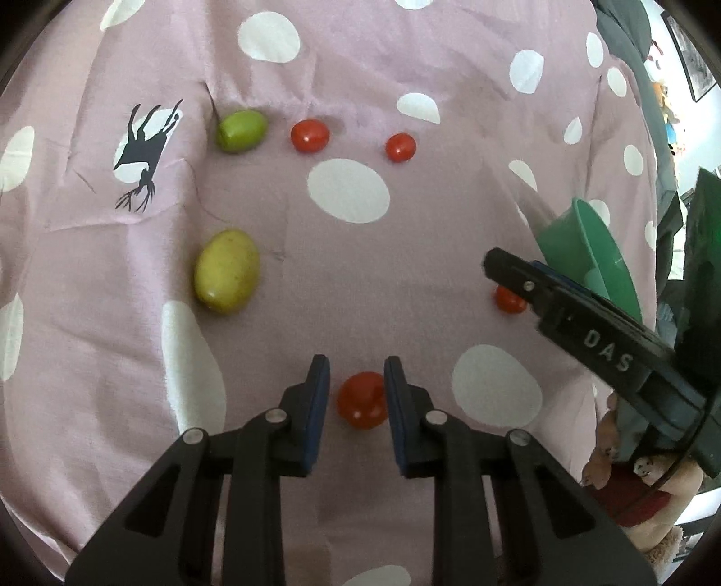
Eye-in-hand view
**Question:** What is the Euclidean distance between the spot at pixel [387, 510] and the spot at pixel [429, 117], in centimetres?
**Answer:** I get 38.8 centimetres.

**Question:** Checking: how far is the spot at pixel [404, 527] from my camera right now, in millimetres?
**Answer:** The depth is 117 millimetres.

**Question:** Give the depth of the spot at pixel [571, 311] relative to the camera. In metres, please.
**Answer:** 0.076 metres or so.

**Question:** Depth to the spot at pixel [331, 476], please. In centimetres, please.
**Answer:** I'd estimate 11.9 centimetres.

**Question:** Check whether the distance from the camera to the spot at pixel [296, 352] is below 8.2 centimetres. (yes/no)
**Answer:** No.

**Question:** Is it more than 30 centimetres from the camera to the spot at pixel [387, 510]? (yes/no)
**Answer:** No.

